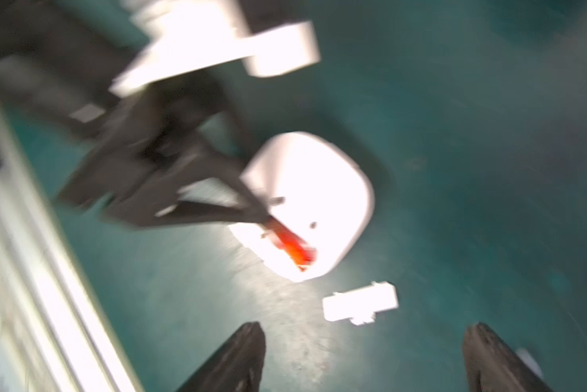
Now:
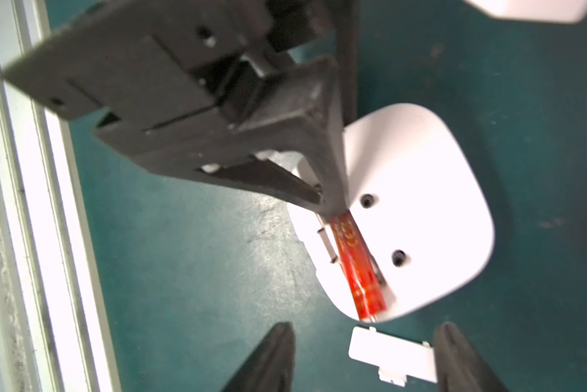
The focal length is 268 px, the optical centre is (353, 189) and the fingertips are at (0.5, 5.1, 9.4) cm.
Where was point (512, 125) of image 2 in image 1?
[365, 117]
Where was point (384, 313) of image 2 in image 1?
[314, 263]
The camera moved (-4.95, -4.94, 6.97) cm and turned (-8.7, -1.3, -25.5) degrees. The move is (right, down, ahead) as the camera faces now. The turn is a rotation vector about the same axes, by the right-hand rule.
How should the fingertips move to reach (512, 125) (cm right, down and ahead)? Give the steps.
Match in image 1: (365, 117)
Lens distortion: small
With the camera's turn undone = (365, 117) rotated by (8.7, 1.3, 25.5) degrees = (412, 87)
Parallax in x = 412 - 512 = -100 px
Pixels from centre = 412 - 353 = 59 px
Depth = (focal length * move right - pixels from centre * move ahead) / parallax = (268 * (-4.95) - 59 * 6.97) / (-100) = (-1326.6 - 411.23) / (-100) = -1737.83 / (-100) = 17.4 cm
Right of the camera ≈ 10.4 cm
Down from the camera ≈ -3.8 cm
Offset = (right, down, depth) - fingertips = (10.4, -3.8, 17.4) - (0.5, 5.1, 9.4) = (9.9, -8.9, 8.0) cm
Between the fingers? no
